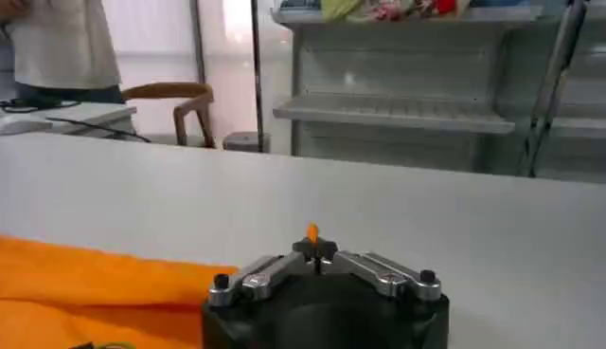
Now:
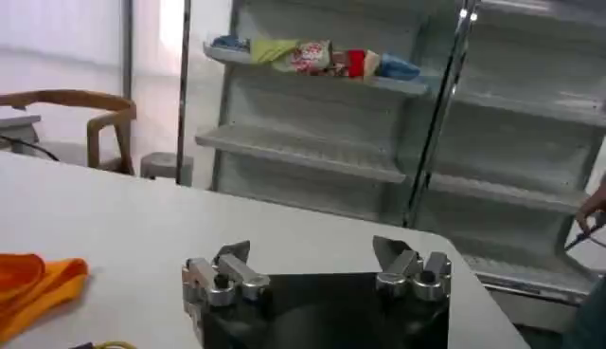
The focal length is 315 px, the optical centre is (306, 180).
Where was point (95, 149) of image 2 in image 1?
[182, 134]
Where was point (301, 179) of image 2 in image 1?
[384, 143]
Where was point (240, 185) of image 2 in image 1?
[320, 156]
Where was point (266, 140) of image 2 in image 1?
[345, 105]
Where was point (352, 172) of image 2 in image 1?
[447, 127]
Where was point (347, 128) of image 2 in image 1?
[432, 80]
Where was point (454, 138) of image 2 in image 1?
[583, 69]
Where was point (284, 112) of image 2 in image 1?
[360, 72]
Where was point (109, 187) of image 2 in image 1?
[207, 162]
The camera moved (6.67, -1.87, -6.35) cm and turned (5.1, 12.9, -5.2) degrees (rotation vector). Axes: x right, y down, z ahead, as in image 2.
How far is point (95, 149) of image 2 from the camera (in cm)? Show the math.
Match in image 1: (182, 134)
Lens distortion: small
Corrected for the turn = (182, 134) rotated by (-5.1, -12.9, 5.2) degrees = (97, 143)
Shift in y = 143 - 149 = -6 px, too small to triangulate
Depth ≈ 140.8 cm
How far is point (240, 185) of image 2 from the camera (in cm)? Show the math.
Match in image 1: (320, 156)
Lens distortion: small
Corrected for the turn = (320, 156) rotated by (-5.1, -12.9, 5.2) degrees = (249, 182)
Shift in x = 249 - 240 = 9 px, too small to triangulate
Depth ≈ 173.6 cm
